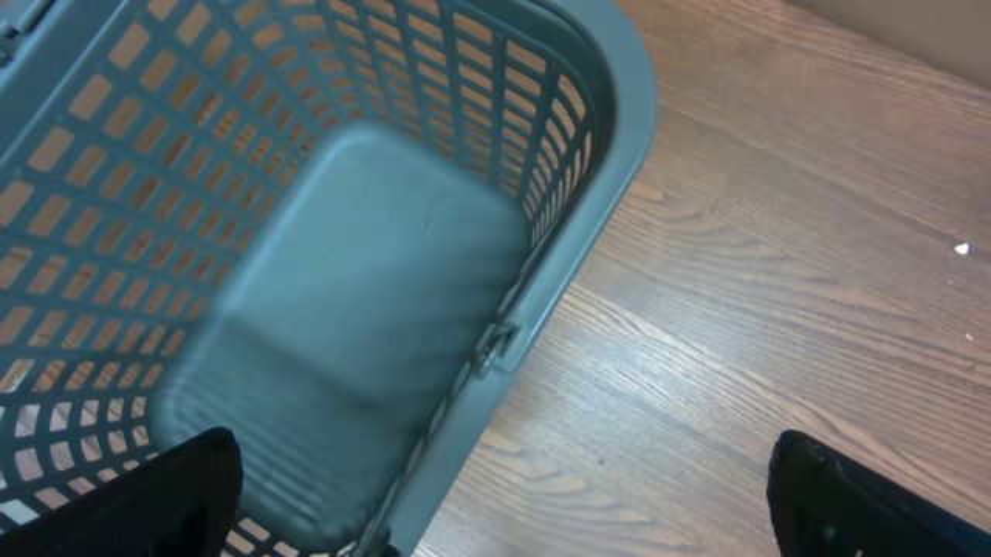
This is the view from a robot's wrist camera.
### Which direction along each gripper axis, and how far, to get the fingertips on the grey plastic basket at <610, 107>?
Estimate: 2.0 inches to the right, 1.7 inches up and 6.4 inches forward.

